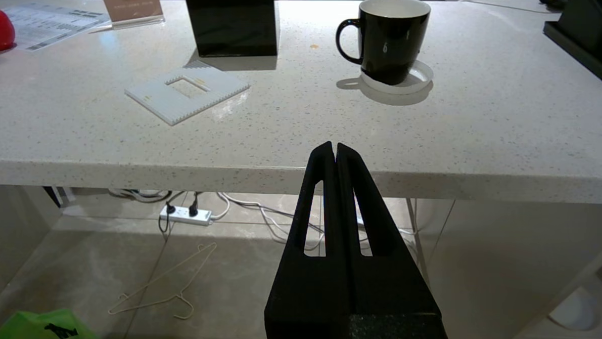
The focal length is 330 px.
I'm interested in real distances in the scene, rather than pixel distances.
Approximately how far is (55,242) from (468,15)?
163.8 cm

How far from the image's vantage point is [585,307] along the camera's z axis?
0.58m

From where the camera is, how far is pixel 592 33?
0.49 meters

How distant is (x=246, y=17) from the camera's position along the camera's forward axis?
0.52 m

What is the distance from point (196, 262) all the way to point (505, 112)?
1157mm

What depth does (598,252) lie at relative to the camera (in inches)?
16.03

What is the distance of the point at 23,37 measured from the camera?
64.2 cm

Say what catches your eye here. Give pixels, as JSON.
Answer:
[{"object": "thin clear round coaster", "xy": [419, 79]}]

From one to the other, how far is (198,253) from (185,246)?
68 millimetres

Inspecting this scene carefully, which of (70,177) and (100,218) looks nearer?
(70,177)

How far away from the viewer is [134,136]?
39.4cm

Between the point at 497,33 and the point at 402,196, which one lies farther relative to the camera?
the point at 497,33

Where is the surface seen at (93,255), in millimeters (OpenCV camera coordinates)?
(-822, 342, 1294)

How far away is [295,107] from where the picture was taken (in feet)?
1.43

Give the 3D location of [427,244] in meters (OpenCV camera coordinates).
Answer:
(0.428, 0.254, 1.089)

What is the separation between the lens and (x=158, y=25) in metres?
0.68

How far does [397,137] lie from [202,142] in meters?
0.23

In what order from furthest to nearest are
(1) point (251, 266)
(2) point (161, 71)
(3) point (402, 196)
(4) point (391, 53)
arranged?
(1) point (251, 266) → (2) point (161, 71) → (4) point (391, 53) → (3) point (402, 196)
